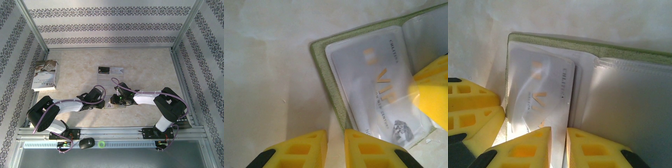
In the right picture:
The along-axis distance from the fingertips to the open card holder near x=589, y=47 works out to 1 centimeter.
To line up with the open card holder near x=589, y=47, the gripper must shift right.
